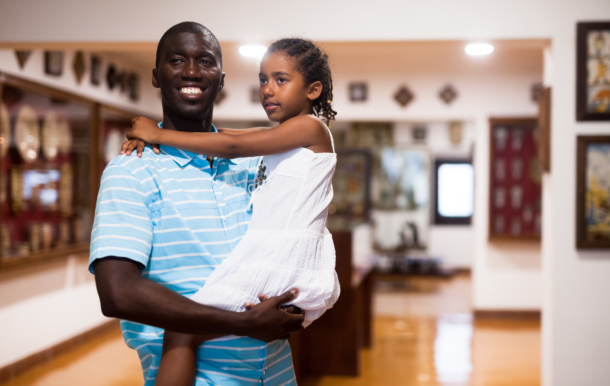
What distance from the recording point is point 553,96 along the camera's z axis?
3043 millimetres

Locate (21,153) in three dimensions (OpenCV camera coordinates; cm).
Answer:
(-219, -31, 403)

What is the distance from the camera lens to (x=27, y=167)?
13.5 ft

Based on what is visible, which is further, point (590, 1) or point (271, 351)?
point (590, 1)

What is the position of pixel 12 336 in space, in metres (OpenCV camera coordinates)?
(-2.27, 1.11, 4.06)

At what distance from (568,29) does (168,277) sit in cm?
284

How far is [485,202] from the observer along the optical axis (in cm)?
630

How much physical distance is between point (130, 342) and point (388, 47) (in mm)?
2577

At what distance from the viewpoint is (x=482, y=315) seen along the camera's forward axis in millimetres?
6211

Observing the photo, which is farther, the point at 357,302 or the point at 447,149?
the point at 447,149

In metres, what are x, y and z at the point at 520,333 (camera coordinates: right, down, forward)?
(2.32, 1.51, 5.61)

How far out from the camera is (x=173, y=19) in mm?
3193

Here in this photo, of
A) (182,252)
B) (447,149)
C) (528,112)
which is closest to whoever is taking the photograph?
(182,252)

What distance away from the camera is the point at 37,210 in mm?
4289

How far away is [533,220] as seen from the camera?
20.3 feet

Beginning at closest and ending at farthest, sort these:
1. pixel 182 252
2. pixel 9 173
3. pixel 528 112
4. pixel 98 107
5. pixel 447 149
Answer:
pixel 182 252 < pixel 9 173 < pixel 98 107 < pixel 528 112 < pixel 447 149

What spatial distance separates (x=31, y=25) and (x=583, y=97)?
10.9 ft

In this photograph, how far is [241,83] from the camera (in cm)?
634

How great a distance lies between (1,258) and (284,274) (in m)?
3.37

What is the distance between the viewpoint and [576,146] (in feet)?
9.91

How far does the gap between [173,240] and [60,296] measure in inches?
163

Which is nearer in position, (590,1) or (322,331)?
(590,1)

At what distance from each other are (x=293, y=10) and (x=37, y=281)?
3.11 metres
